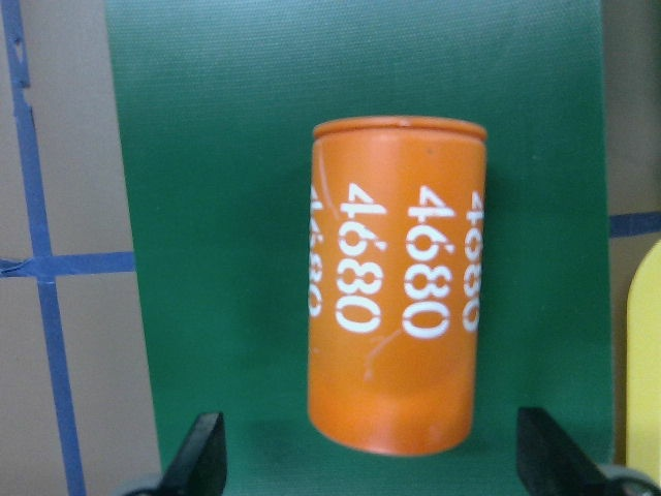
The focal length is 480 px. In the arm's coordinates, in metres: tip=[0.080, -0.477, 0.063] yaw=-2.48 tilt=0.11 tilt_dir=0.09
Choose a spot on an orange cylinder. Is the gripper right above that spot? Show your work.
Orange cylinder: at (398, 195)
Where the gripper would land: (367, 421)
Gap right in the image ≈ 0.009 m
Gap up in the image ≈ 0.072 m
Image right, in the arm's axes = (cos(yaw), sin(yaw)) = (cos(-2.48), sin(-2.48)) = (-0.789, -0.614)
Image up, in the arm's axes = (-sin(yaw), cos(yaw)) = (0.614, -0.789)
Move = gap right × image right + gap up × image up = 0.009 × (-0.789, -0.614) + 0.072 × (0.614, -0.789) = (0.037, -0.062) m
Goal = tip + move = (0.080, -0.477) + (0.037, -0.062) = (0.117, -0.539) m
Distance to move = √(0.037² + (-0.062)²) = 0.072 m
Lined up (within 0.02 m)? 0.072 ≥ 0.02, so no
